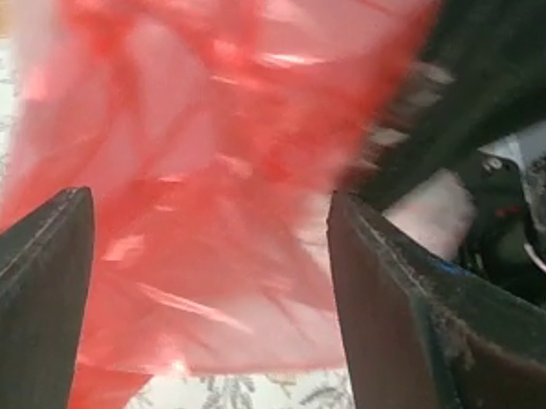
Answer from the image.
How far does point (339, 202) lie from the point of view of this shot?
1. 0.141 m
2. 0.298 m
1. 0.141 m
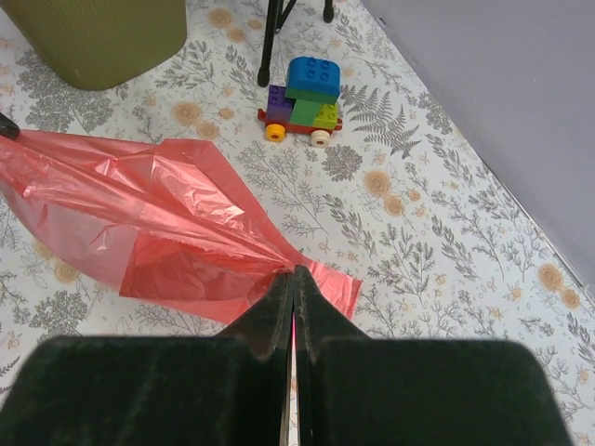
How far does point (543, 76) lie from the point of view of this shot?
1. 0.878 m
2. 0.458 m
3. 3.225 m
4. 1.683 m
2. 0.458 m
